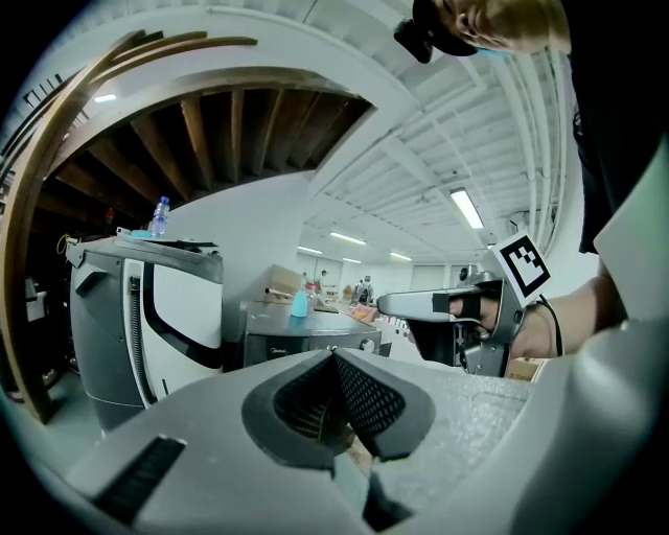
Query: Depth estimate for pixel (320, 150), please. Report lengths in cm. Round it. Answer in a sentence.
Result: Pixel (320, 150) appears at a camera distance of 174 centimeters.
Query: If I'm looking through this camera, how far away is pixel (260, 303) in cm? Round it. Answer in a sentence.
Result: Pixel (260, 303) sits 90 centimeters from the camera.
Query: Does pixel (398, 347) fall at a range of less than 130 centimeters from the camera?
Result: nope
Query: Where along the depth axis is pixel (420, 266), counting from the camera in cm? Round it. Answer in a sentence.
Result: Relative to the camera, pixel (420, 266) sits at a depth of 550 centimeters.
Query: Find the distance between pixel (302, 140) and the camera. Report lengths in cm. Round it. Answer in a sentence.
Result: The distance between the lens and pixel (302, 140) is 140 centimeters.
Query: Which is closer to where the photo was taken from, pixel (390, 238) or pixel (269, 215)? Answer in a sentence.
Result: Out of pixel (390, 238) and pixel (269, 215), closest to the camera is pixel (269, 215).
